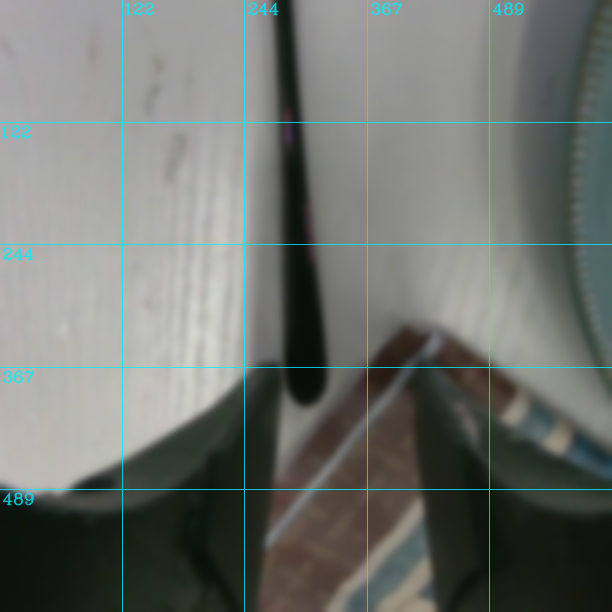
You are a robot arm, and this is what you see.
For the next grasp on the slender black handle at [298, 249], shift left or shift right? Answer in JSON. {"result": "left"}
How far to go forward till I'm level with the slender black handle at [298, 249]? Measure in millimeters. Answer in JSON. {"result_mm": 18}
